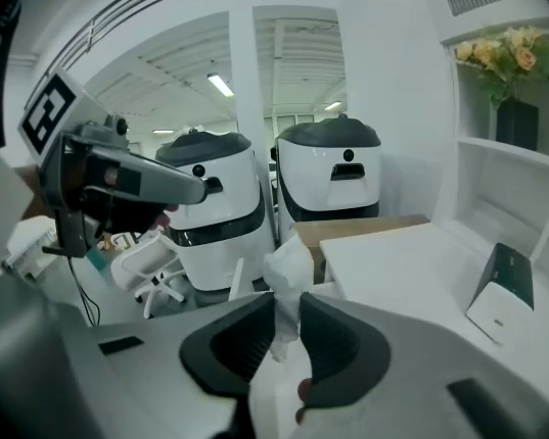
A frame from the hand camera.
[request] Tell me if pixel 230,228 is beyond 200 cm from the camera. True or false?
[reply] False.
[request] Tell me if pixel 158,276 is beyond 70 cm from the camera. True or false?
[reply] True.
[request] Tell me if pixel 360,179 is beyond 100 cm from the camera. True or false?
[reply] False.
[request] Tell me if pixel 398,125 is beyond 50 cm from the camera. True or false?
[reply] True.
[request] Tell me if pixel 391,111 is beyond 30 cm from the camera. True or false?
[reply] True.
